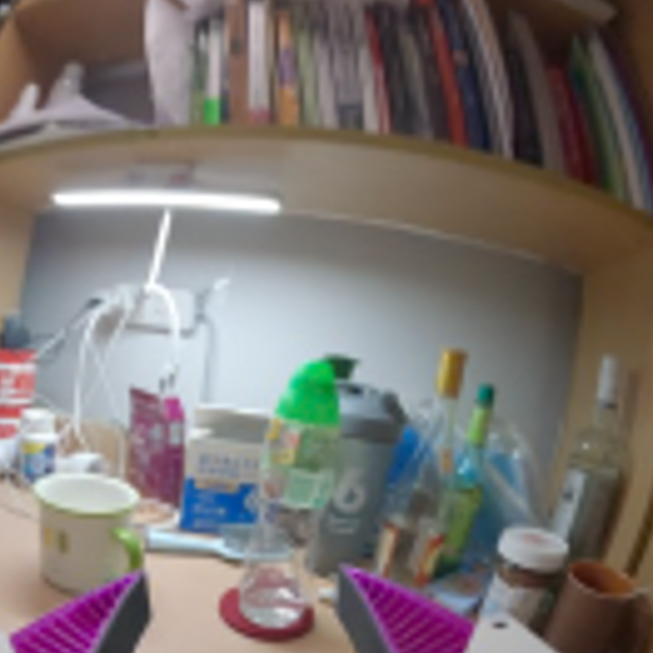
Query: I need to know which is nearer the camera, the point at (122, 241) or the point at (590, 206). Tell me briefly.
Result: The point at (590, 206) is the nearer one.
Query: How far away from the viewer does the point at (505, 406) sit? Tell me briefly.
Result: The camera is 73.3 cm from the point at (505, 406).
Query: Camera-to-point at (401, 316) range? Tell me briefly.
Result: 75.7 cm from the camera.
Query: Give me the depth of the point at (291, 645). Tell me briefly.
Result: 29.5 cm or so.
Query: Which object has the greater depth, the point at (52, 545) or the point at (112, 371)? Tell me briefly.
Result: It's the point at (112, 371).
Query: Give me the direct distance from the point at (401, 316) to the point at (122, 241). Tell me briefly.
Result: Close to 55.4 cm.
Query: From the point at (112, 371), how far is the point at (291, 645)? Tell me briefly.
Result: Somewhere around 64.6 cm.
